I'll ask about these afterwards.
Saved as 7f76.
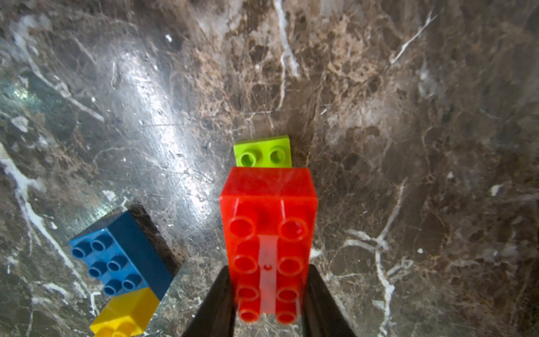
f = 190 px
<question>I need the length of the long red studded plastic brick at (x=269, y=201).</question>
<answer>about 6.4 cm</answer>
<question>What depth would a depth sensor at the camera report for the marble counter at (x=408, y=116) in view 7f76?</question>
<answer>about 10.7 cm</answer>
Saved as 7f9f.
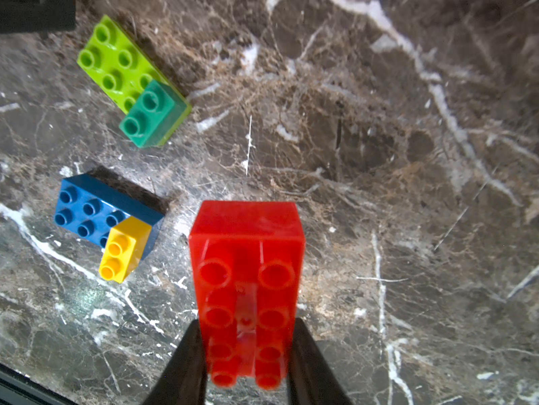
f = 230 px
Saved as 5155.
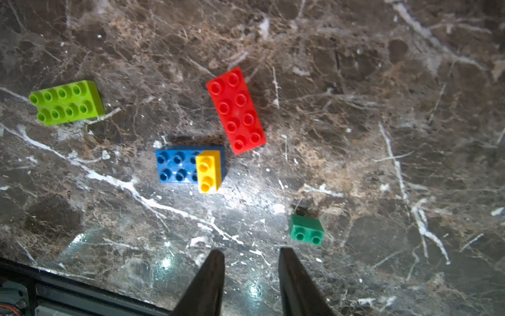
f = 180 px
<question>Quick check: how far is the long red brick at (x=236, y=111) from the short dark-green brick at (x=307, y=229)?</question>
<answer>about 12.9 cm</answer>
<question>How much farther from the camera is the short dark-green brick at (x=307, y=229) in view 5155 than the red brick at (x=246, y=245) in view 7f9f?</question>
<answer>11.6 cm</answer>
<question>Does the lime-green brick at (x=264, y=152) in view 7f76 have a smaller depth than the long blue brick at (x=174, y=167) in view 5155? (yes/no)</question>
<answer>yes</answer>
